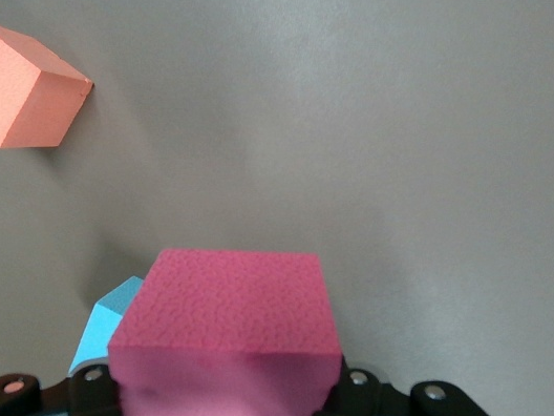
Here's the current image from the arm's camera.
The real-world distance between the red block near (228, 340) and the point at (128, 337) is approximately 27 mm.
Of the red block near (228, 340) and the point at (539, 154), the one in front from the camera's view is the red block near (228, 340).
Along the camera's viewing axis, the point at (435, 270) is 304 mm out.
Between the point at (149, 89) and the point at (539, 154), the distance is 280 mm.
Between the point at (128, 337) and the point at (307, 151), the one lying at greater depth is the point at (307, 151).
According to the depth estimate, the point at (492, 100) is 277 mm from the camera.
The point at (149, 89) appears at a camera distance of 296 mm.
